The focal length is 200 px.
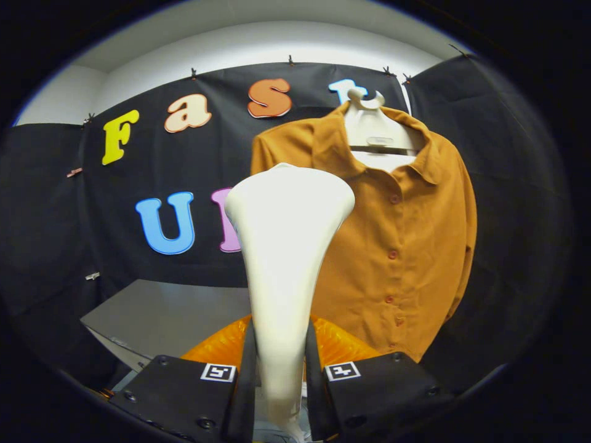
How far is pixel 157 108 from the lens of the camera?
685mm

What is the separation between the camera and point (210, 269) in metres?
0.859

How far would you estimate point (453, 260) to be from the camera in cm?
27.6

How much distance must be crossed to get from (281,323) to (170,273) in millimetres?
1001

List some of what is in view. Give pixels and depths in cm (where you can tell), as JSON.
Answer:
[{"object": "grey table", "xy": [159, 314], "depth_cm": 35.8}, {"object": "white steamer", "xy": [286, 245], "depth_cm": 12.0}, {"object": "pale hanger", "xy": [372, 131]}]

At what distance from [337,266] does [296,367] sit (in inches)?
8.10

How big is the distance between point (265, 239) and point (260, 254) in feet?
0.035

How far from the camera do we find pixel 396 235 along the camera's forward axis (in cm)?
27.7

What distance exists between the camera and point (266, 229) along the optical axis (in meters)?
0.122

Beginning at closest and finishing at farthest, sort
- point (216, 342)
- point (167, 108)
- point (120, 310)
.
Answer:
point (216, 342), point (120, 310), point (167, 108)

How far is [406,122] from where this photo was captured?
26.8cm

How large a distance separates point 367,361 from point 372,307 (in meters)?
0.268

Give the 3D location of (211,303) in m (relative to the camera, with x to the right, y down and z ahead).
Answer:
(-0.201, 0.225, 0.419)

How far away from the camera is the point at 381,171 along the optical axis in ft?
0.828

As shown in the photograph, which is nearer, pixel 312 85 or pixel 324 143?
pixel 324 143

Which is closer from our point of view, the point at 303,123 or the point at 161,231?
the point at 303,123

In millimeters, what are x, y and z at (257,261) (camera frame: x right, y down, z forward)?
(-23, 28, 118)

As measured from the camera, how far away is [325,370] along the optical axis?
0.203 feet
